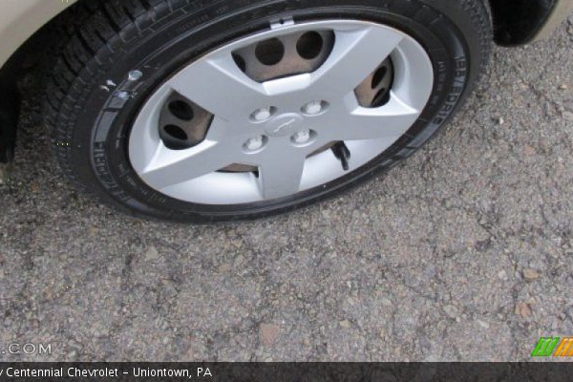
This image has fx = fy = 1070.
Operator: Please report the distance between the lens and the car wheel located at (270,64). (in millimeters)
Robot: 1370 millimeters
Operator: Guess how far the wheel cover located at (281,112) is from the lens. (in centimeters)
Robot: 140.9 centimeters
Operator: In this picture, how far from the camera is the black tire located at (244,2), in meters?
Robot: 1.243 meters
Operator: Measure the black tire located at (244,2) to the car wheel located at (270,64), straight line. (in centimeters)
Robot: 14.8 centimeters
